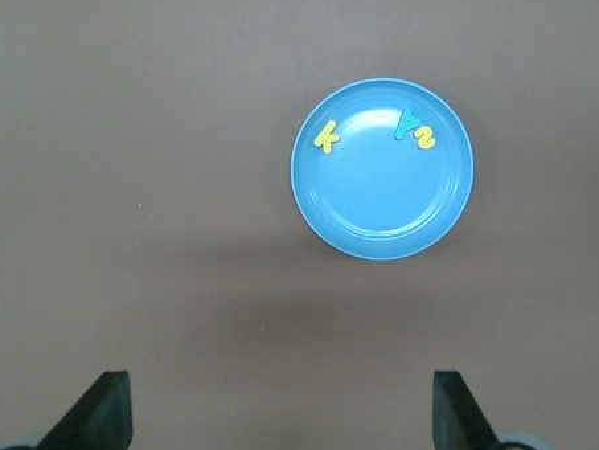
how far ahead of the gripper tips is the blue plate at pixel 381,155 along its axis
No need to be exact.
41cm
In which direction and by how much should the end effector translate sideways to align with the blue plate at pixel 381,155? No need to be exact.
right: 8cm
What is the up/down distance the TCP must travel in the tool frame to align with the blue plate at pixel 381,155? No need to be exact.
up: 6cm
